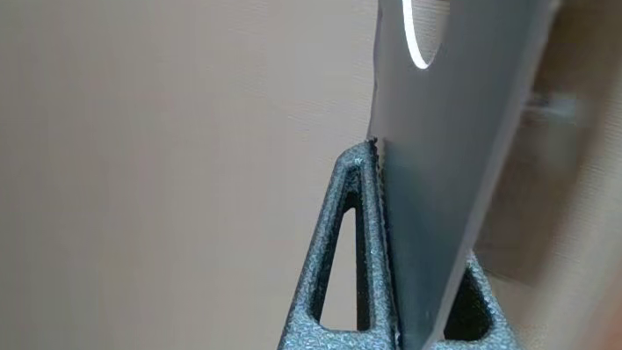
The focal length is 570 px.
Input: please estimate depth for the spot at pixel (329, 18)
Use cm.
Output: Approx. 26.7 centimeters.
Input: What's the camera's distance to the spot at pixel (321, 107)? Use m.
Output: Approx. 0.294 meters.
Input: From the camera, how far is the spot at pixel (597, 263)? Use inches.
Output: Approx. 10.2 inches.
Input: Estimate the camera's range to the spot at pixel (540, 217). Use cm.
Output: Approx. 24.4 centimeters.
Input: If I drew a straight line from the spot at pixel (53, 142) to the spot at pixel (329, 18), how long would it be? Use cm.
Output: Approx. 25.9 centimeters.
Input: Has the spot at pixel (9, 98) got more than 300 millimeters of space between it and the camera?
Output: Yes.
